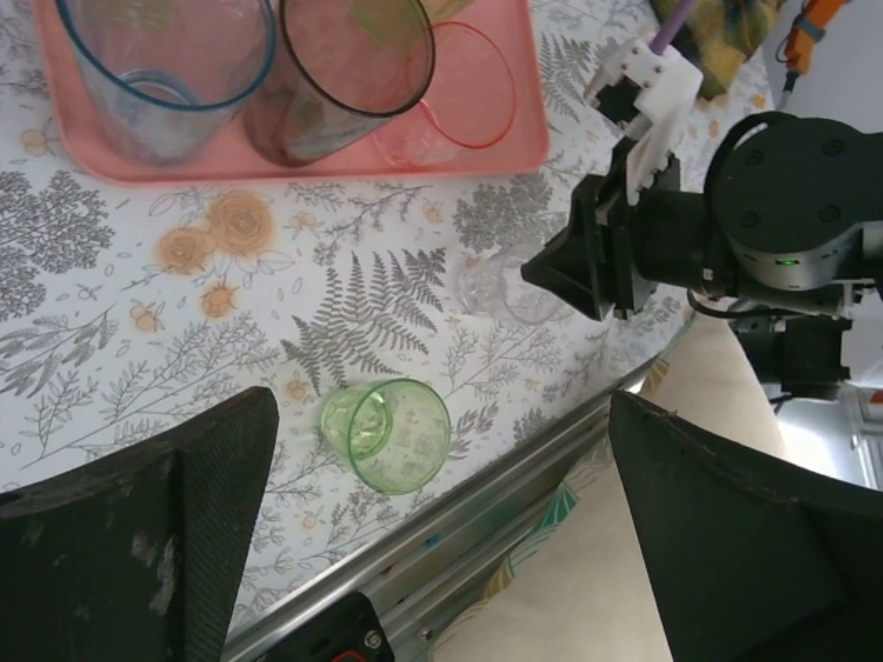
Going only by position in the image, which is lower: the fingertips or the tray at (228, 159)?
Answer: the fingertips
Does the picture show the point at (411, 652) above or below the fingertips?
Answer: below
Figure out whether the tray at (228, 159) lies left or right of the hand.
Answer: left
